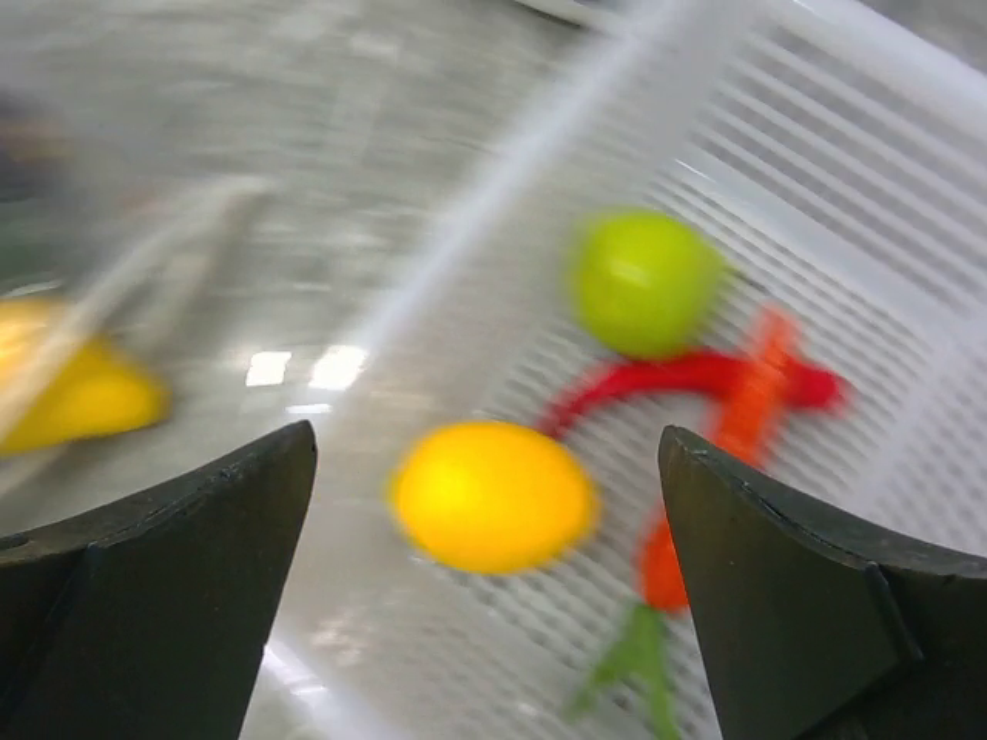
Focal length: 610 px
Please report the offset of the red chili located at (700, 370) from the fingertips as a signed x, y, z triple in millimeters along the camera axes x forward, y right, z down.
(160, 105, -16)
